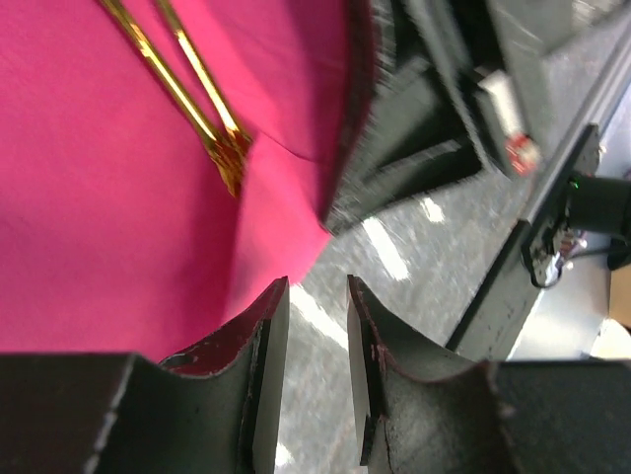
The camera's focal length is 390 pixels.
To line up with the pink sheet @ <130, 251>, the gripper must shift left.
From the viewpoint of this photo, the pink sheet @ <130, 251> is 14.1 cm away.
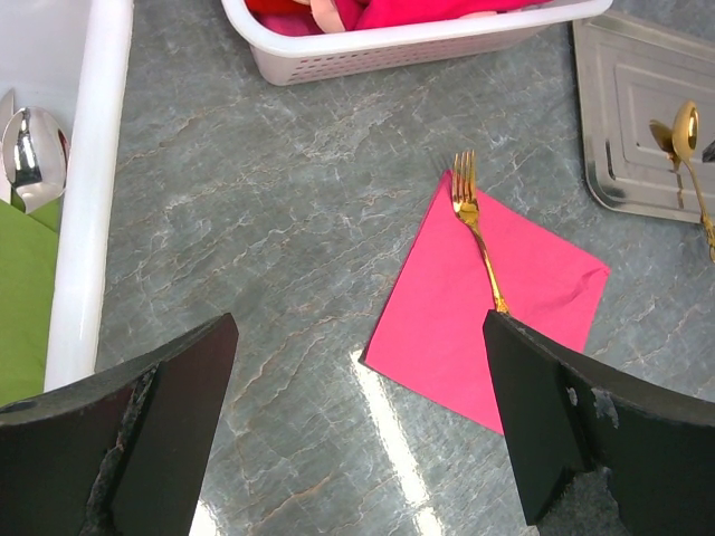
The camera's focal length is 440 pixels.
To line up with the pink paper napkin @ <428, 340>, the gripper must shift right.
From the viewpoint of this photo, the pink paper napkin @ <428, 340> is 38.1 cm away.
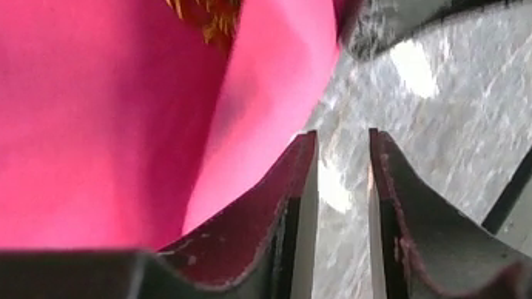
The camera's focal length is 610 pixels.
To line up with the pink sheet @ <36, 105>, the gripper must shift left.
From the viewpoint of this photo, the pink sheet @ <36, 105> is 13.7 cm away.
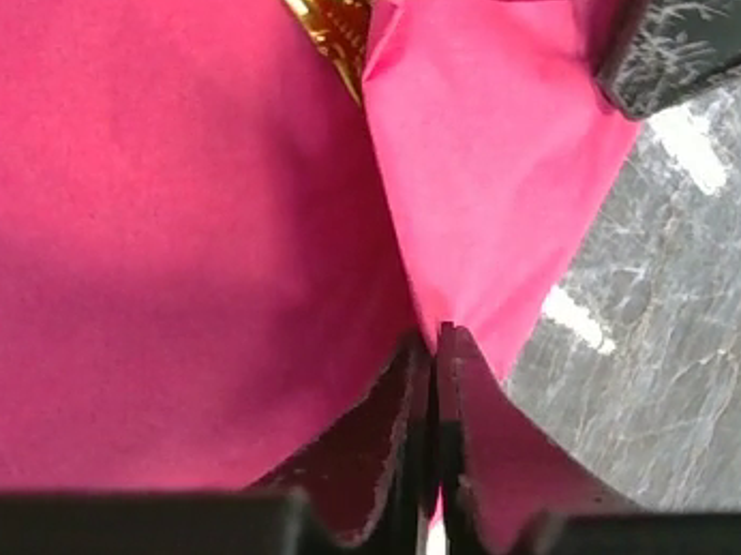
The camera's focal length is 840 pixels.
To line up with the pink sheet @ <76, 238>, the gripper must shift left.
From the viewpoint of this photo, the pink sheet @ <76, 238> is 11.6 cm away.
